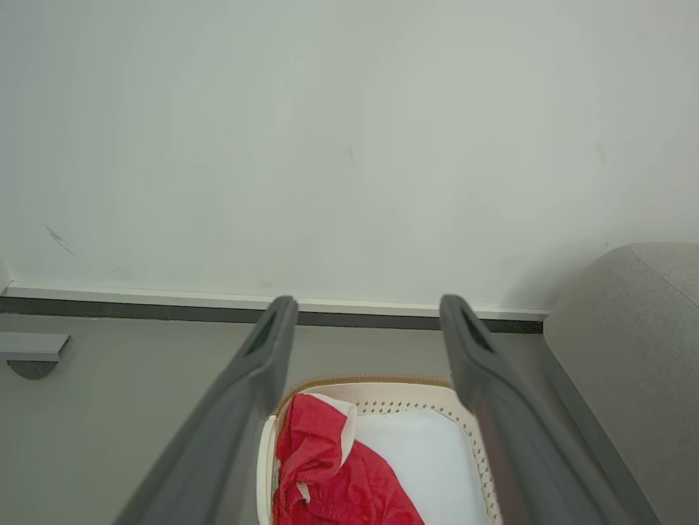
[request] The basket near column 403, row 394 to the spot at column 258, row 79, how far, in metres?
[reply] Approximately 0.488 m.
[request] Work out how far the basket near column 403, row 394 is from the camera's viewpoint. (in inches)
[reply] Approximately 19.8 in.
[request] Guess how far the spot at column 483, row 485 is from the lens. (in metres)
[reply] Approximately 0.447 m.
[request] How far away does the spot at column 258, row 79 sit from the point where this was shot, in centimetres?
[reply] Approximately 50.1 cm.
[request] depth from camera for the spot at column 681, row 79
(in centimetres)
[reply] Approximately 54.1 cm.
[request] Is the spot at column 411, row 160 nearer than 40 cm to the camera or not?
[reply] No.
